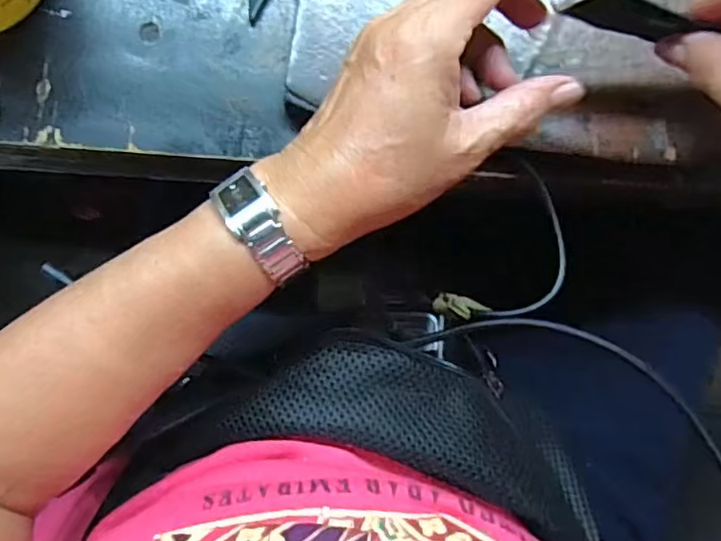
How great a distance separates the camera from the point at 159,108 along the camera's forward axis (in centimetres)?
30.5

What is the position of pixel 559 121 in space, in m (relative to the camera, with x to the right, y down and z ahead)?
(0.094, -0.075, 0.316)

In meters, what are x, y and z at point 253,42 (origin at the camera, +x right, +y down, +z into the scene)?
(-0.059, -0.124, 0.312)

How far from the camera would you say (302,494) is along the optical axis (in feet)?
0.90

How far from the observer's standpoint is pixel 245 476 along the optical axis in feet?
0.95

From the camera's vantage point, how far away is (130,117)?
301mm

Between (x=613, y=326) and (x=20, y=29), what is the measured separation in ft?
1.47

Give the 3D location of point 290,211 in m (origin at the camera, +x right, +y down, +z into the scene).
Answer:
(-0.030, -0.025, 0.245)

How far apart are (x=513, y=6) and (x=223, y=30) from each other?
14.5cm

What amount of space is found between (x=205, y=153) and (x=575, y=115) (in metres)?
0.19

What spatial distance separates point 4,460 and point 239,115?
195mm

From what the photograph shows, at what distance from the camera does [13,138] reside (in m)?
0.29

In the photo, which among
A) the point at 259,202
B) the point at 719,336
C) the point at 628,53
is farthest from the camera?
the point at 719,336

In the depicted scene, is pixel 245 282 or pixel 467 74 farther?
pixel 467 74

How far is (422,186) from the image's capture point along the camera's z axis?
0.25 meters

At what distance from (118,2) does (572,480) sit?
38.0 cm

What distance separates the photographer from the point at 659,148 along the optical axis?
1.038 ft

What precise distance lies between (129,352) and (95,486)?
0.15m

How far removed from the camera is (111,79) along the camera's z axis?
0.979 ft

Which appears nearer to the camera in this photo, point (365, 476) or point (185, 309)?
point (185, 309)

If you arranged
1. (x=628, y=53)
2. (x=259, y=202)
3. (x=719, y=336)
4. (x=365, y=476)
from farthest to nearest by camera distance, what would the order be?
(x=719, y=336)
(x=628, y=53)
(x=365, y=476)
(x=259, y=202)

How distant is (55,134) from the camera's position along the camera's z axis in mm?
294
